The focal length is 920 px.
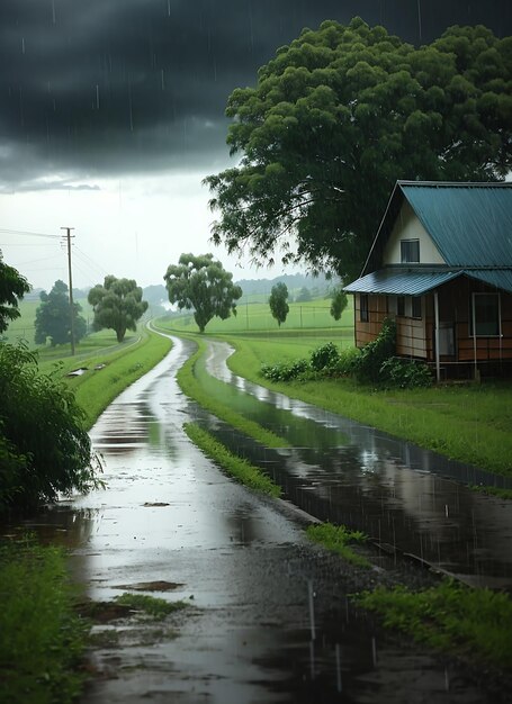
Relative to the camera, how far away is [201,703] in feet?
19.4

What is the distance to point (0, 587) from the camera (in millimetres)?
8797

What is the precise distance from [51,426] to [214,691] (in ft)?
26.4

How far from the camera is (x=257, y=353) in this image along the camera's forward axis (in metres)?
59.6

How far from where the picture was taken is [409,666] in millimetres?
6539

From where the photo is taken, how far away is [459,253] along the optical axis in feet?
105

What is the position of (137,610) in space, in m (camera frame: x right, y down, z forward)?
(-1.05, 2.29, 8.15)

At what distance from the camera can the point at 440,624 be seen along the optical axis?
292 inches

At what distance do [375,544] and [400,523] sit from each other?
3.99 feet

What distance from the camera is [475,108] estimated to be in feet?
142

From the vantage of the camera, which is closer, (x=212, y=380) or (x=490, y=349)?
(x=490, y=349)

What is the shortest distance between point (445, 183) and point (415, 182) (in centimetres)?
120

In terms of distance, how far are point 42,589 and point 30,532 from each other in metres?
3.08

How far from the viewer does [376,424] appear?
21.8 m

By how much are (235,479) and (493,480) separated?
412 centimetres

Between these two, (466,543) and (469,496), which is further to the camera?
(469,496)

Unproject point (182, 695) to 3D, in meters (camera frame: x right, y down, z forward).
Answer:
(-0.48, 2.27, 6.05)

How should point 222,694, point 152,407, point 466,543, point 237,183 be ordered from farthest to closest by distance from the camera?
point 237,183 > point 152,407 > point 466,543 > point 222,694

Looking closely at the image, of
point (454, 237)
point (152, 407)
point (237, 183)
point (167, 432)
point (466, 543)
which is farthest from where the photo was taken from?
point (237, 183)

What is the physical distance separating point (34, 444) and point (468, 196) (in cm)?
2547

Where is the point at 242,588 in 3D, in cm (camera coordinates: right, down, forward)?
(-13, 226, 876)

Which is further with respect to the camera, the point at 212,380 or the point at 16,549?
the point at 212,380

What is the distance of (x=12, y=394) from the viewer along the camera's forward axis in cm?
1360
